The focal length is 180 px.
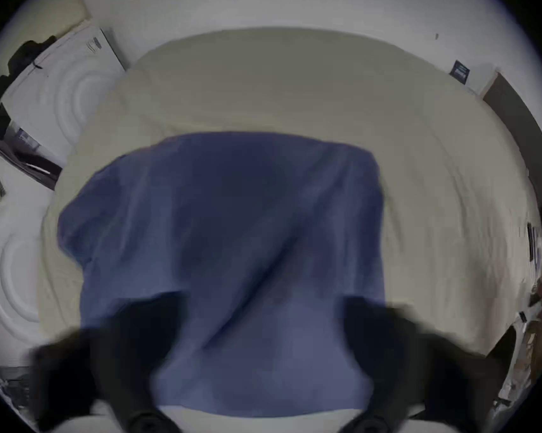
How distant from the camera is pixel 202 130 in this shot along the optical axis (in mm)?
215

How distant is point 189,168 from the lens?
193mm

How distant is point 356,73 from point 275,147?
0.898 feet

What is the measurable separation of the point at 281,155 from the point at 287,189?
0.136ft

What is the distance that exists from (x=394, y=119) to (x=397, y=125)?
0.015 m

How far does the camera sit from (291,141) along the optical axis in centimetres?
20.5

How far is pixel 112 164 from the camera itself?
19.6cm

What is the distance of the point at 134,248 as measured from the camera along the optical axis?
6.38 inches

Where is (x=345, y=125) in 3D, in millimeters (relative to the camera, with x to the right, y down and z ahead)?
(101, -122, 210)

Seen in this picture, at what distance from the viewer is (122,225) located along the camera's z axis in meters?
0.167

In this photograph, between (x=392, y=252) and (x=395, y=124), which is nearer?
(x=392, y=252)

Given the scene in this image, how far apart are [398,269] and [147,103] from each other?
0.485m

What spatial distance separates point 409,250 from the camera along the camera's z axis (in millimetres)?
161

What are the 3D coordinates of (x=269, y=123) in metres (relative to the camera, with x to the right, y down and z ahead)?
(-0.001, -0.120, 0.214)

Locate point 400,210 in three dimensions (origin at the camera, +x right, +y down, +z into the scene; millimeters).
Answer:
(149, -7, 173)

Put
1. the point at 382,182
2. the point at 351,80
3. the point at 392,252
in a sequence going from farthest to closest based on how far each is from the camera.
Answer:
the point at 351,80, the point at 382,182, the point at 392,252

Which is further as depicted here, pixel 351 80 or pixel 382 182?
pixel 351 80

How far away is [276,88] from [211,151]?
0.157 m

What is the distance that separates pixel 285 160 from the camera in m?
0.194

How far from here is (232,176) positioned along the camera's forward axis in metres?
0.190

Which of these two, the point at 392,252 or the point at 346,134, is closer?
the point at 392,252

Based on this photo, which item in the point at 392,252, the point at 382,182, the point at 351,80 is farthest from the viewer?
the point at 351,80

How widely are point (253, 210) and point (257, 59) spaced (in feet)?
1.112
